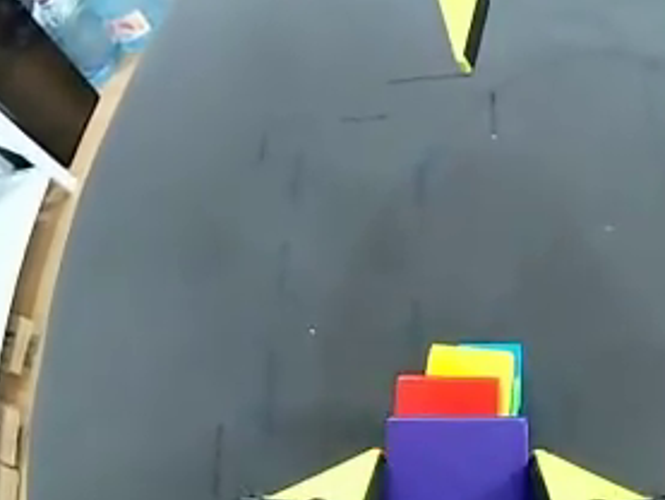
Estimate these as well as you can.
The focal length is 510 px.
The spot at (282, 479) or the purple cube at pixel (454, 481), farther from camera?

I think the spot at (282, 479).

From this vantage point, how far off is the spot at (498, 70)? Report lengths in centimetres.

It's 32.9 centimetres away.

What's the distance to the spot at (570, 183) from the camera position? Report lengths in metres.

Somewhere near 0.279 metres.

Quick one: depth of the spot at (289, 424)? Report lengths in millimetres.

Approximately 274 millimetres.

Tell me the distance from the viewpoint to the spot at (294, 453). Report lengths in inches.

10.5 inches.

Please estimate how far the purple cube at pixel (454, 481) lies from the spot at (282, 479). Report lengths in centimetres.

Just about 19.0 centimetres.

